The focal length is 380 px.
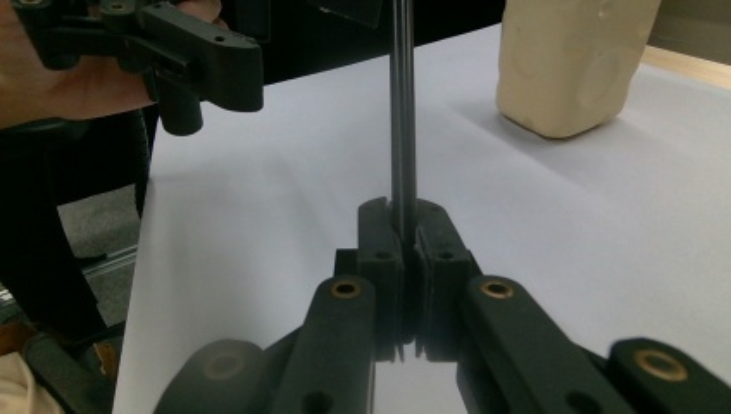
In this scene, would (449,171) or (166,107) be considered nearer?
(166,107)

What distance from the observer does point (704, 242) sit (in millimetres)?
207

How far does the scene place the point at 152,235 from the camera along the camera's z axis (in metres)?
0.28

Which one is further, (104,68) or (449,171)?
(449,171)

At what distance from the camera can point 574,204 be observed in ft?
0.80

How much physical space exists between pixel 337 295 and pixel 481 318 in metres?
0.03

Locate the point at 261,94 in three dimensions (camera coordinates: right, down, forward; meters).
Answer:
(-0.034, -0.037, 0.123)

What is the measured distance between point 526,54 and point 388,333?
272 mm

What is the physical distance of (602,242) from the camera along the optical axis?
0.22 m

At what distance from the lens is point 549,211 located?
0.795 feet

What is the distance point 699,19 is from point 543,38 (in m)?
1.38

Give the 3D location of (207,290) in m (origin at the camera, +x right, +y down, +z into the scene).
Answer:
(-0.097, 0.052, 0.230)

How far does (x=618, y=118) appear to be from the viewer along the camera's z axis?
0.31 metres

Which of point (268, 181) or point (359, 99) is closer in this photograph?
point (268, 181)

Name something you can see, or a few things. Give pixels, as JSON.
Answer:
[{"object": "handle", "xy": [400, 111]}]

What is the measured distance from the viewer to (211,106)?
46.3cm

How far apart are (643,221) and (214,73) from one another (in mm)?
246

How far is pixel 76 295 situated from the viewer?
0.42 m
